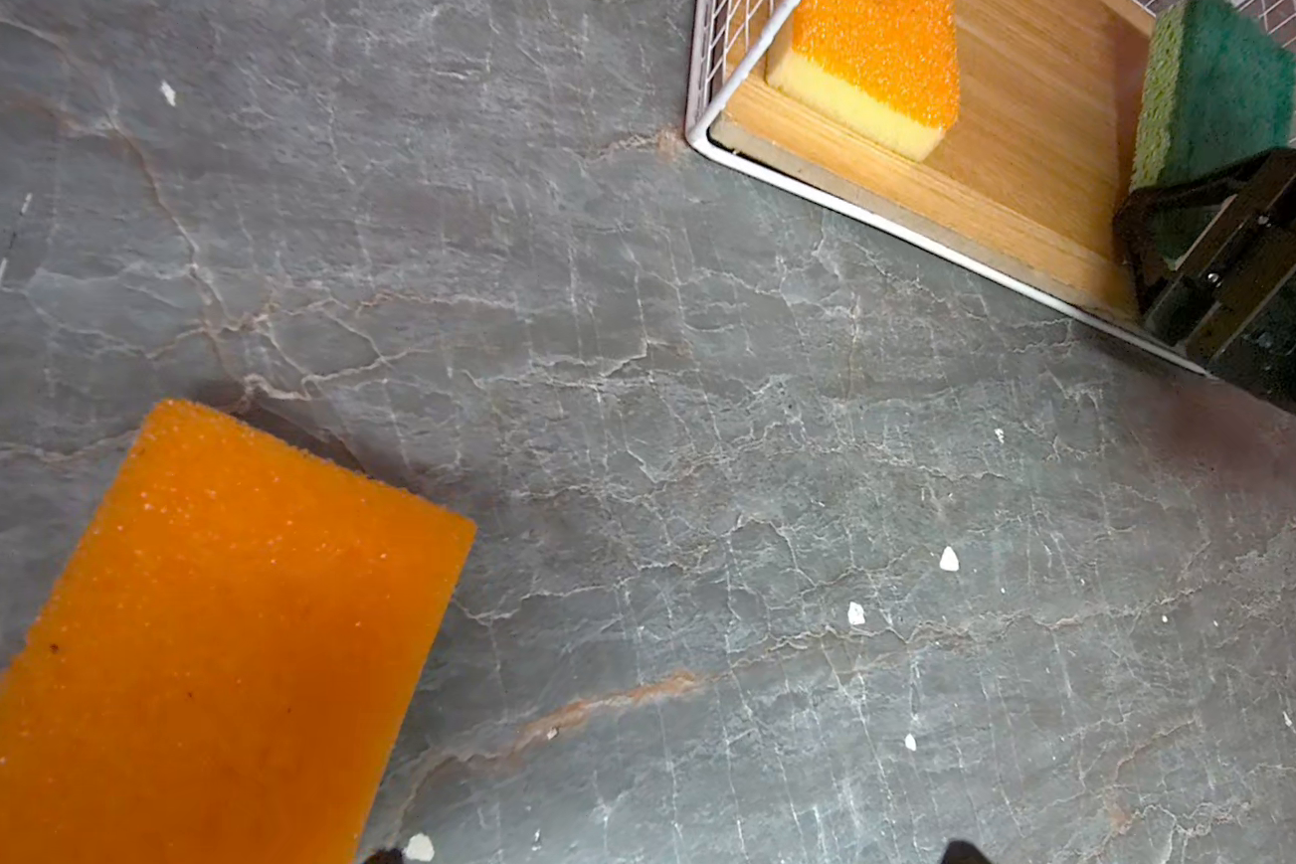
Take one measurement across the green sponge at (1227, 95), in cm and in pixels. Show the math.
Actual span ~ 7.2 cm
Opposite edges: (1145, 83), (1293, 106)
Span in the image = sqrt((1293 - 1145)**2 + (106 - 83)**2) = 150 px
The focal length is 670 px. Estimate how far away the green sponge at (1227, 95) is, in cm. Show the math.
Depth = focal length * actual span / span in the image = 670 * 7.2 / 150 = 32.2 cm
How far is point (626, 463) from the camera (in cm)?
20.0
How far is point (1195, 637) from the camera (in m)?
0.300
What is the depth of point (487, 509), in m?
0.180
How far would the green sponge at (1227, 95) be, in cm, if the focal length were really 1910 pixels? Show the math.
Depth = focal length * actual span / span in the image = 1910 * 7.2 / 150 = 91.7 cm
